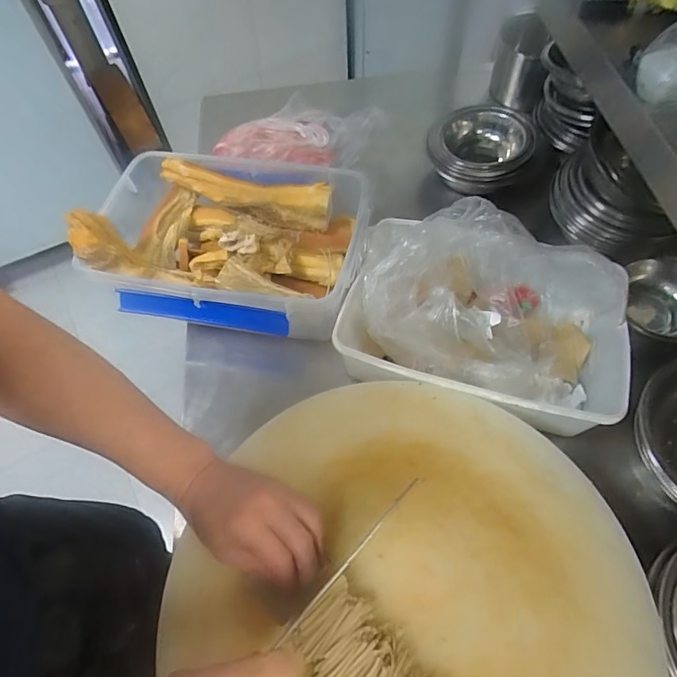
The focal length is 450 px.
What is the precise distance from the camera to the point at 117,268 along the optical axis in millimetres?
562

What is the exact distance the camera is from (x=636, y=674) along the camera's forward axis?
362 mm

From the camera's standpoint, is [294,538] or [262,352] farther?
[262,352]

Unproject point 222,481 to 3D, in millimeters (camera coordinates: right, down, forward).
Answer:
(-103, 128, 407)

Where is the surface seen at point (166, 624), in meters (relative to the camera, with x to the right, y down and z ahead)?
(-0.153, 0.255, 0.406)

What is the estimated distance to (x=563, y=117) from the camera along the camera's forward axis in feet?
2.360

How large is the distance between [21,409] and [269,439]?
0.734 feet

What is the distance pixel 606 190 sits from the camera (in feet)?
1.983

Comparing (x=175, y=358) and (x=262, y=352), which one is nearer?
(x=262, y=352)

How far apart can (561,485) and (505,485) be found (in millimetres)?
53

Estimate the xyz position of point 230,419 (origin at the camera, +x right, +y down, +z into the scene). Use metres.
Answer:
(-0.138, 0.104, 0.578)

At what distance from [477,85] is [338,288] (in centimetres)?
71.8

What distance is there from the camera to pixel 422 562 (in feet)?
1.370

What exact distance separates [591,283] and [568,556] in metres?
0.315

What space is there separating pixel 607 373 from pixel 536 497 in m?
0.179

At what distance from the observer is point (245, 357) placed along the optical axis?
0.630m

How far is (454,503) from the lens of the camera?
441 millimetres

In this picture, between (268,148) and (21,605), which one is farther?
(268,148)

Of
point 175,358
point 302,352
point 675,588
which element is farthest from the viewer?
point 175,358

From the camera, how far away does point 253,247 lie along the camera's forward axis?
0.605m

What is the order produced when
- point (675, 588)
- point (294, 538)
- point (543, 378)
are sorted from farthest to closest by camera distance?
point (543, 378) → point (675, 588) → point (294, 538)

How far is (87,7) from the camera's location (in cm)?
155.4

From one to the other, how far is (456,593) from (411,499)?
0.087 m
